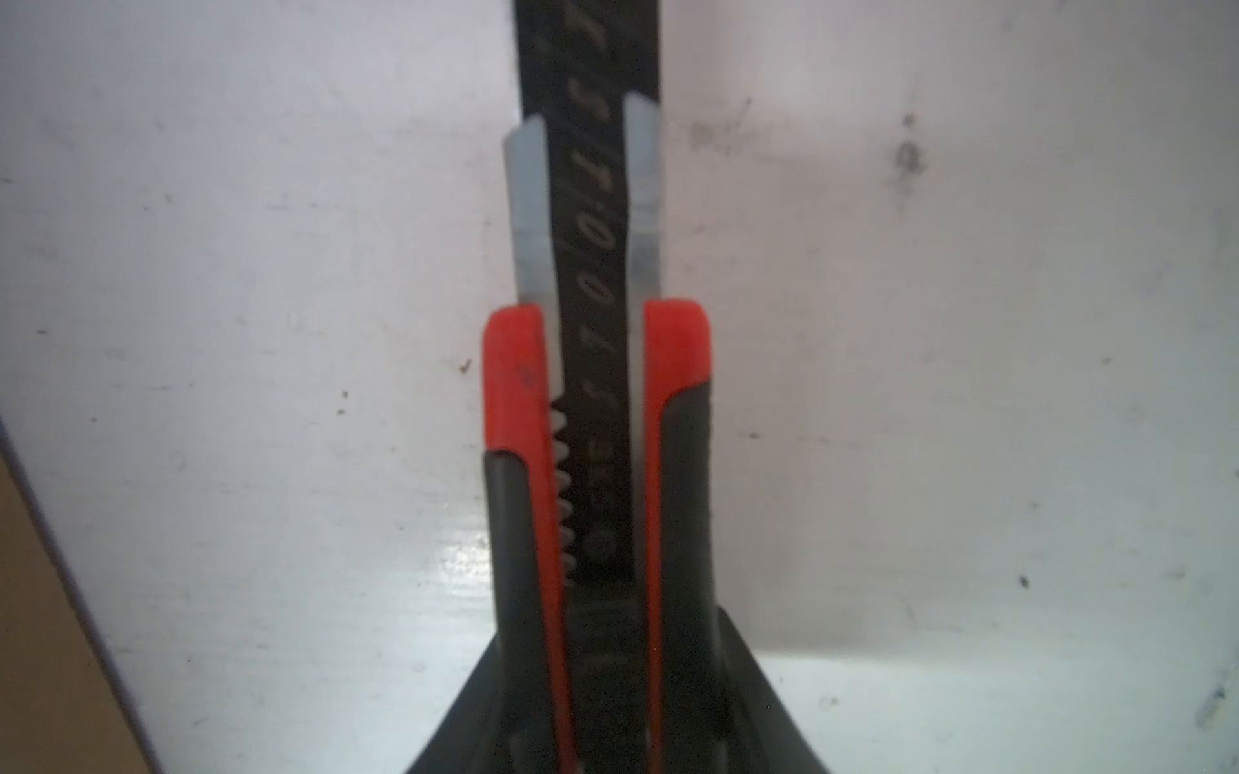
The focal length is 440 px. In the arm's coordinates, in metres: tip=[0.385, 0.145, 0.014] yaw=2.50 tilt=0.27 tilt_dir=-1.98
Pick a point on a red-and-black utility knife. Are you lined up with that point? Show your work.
Red-and-black utility knife: at (647, 656)
Spot straight below the gripper: (613, 621)
Gap right in the image ≈ 0.007 m
Gap up in the image ≈ 0.016 m, ignoring height (the point only appears below the landing spot because of the viewpoint)
Image right, in the arm's axes = (cos(yaw), sin(yaw)) = (cos(2.50), sin(2.50)) = (-0.801, 0.598)
Image up, in the arm's axes = (-sin(yaw), cos(yaw)) = (-0.598, -0.801)
Move = gap right × image right + gap up × image up = 0.007 × (-0.801, 0.598) + 0.016 × (-0.598, -0.801) = (-0.015, -0.009) m
Target = tip + move = (0.385, 0.145) + (-0.015, -0.009) = (0.370, 0.136) m
Length of the move = √((-0.015)² + (-0.009)²) = 0.017 m
Lined up (within 0.02 m)? 0.017 < 0.02, so yes
